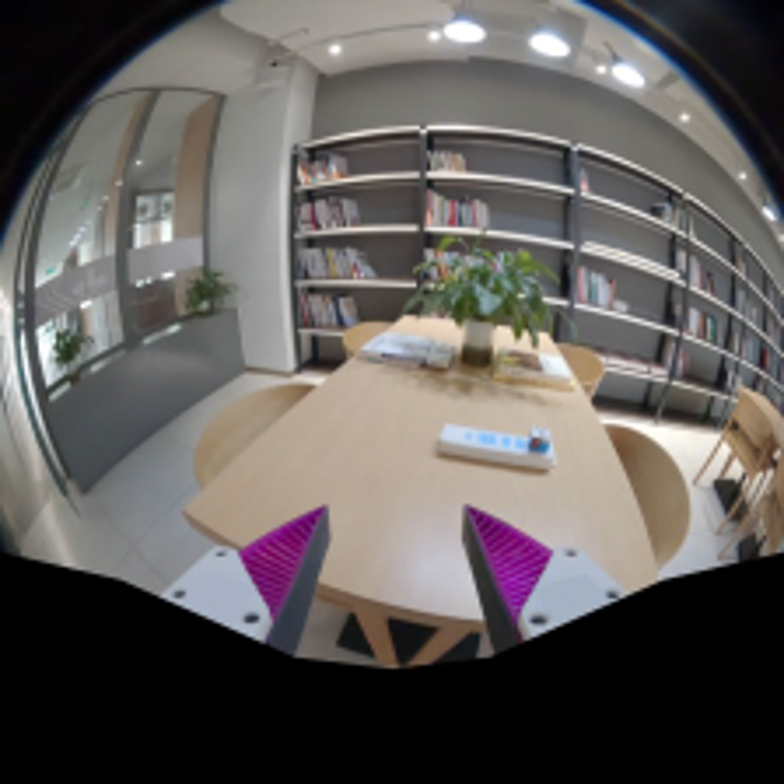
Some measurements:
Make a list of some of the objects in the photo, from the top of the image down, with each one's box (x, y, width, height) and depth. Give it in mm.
green potted plant: [402, 234, 158, 134]; 659 mm
green potted plant: [186, 270, 48, 45]; 2181 mm
wooden chair: [343, 322, 49, 35]; 1192 mm
wooden chair: [556, 343, 50, 56]; 1085 mm
book: [494, 346, 80, 42]; 755 mm
wooden chair: [196, 385, 116, 101]; 634 mm
white power strip: [438, 424, 118, 45]; 474 mm

